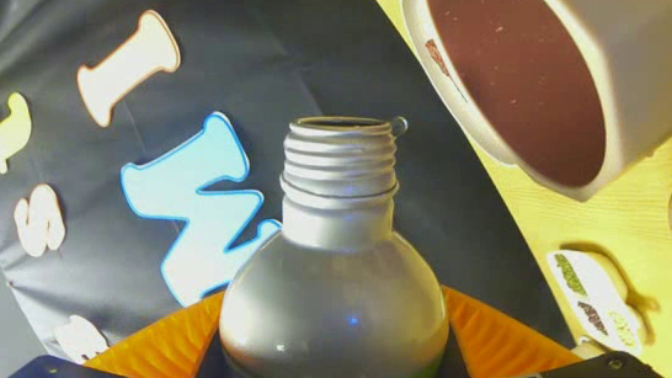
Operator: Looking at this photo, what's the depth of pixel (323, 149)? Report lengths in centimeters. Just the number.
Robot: 9.2
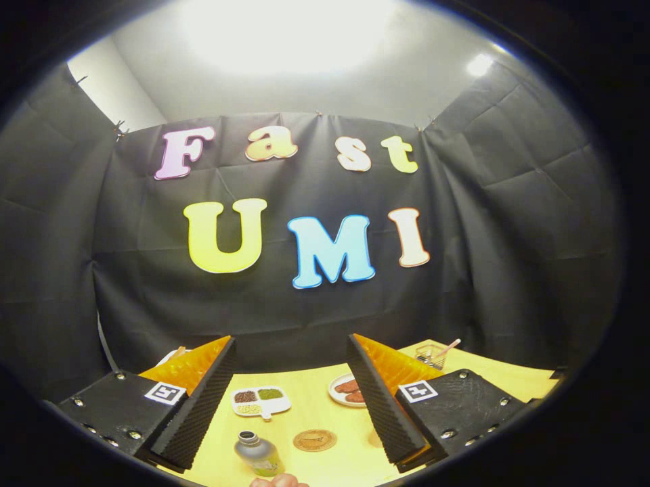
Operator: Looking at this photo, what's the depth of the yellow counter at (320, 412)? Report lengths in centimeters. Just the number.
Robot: 38.3
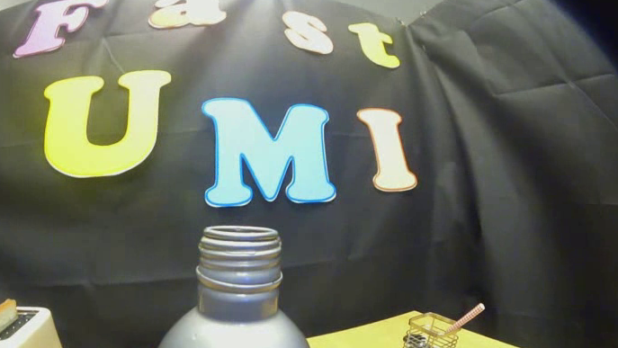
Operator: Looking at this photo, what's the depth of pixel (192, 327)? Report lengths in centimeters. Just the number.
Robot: 7.9
